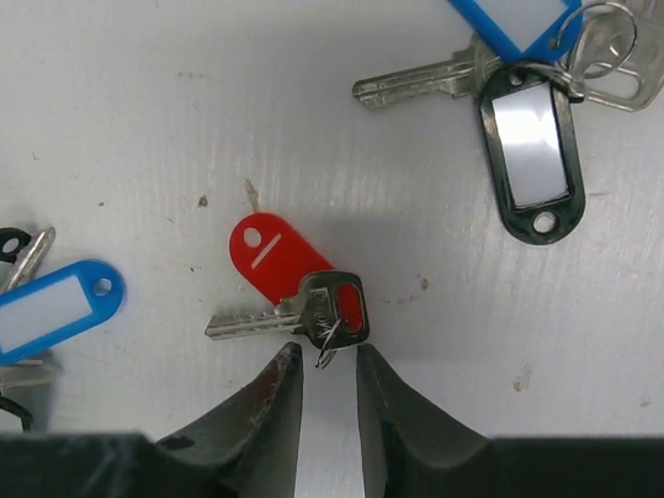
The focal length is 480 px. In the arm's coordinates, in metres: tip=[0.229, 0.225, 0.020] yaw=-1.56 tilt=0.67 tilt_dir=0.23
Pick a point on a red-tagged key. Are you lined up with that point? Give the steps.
Red-tagged key: pixel (274, 258)
Spot straight below the gripper: (330, 355)
Error right in the picture ≈ -0.018 m
Error up in the picture ≈ 0.030 m
Picture right, in the arm's axes = (cos(yaw), sin(yaw)) = (cos(-1.56), sin(-1.56)) = (0.011, -1.000)
Picture up, in the arm's axes = (-sin(yaw), cos(yaw)) = (1.000, 0.011)
Move = error right × picture right + error up × picture up = -0.018 × (0.011, -1.000) + 0.030 × (1.000, 0.011) = (0.030, 0.018) m
Target = tip + move = (0.229, 0.225) + (0.030, 0.018) = (0.259, 0.243) m
Length of the move = √(0.030² + 0.018²) = 0.035 m
Lined up (within 0.02 m)? 0.035 ≥ 0.02, so no
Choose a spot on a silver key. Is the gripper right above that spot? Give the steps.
Silver key: pixel (460, 77)
Spot straight below the gripper: (330, 355)
Error right in the picture ≈ 0.035 m
Error up in the picture ≈ 0.080 m
Picture right, in the arm's axes = (cos(yaw), sin(yaw)) = (cos(-1.56), sin(-1.56)) = (0.011, -1.000)
Picture up, in the arm's axes = (-sin(yaw), cos(yaw)) = (1.000, 0.011)
Move = error right × picture right + error up × picture up = 0.035 × (0.011, -1.000) + 0.080 × (1.000, 0.011) = (0.080, -0.034) m
Target = tip + move = (0.229, 0.225) + (0.080, -0.034) = (0.309, 0.191) m
Length of the move = √(0.080² + (-0.034)²) = 0.087 m
Lined up (within 0.02 m)? 0.087 ≥ 0.02, so no
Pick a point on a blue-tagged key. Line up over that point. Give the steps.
Blue-tagged key: pixel (38, 314)
Spot straight below the gripper: (330, 355)
Error right in the picture ≈ -0.102 m
Error up in the picture ≈ 0.009 m
Picture right, in the arm's axes = (cos(yaw), sin(yaw)) = (cos(-1.56), sin(-1.56)) = (0.011, -1.000)
Picture up, in the arm's axes = (-sin(yaw), cos(yaw)) = (1.000, 0.011)
Move = error right × picture right + error up × picture up = -0.102 × (0.011, -1.000) + 0.009 × (1.000, 0.011) = (0.008, 0.102) m
Target = tip + move = (0.229, 0.225) + (0.008, 0.102) = (0.237, 0.327) m
Length of the move = √(0.008² + 0.102²) = 0.102 m
Lined up before moving (within 0.02 m)? 0.102 ≥ 0.02, so no
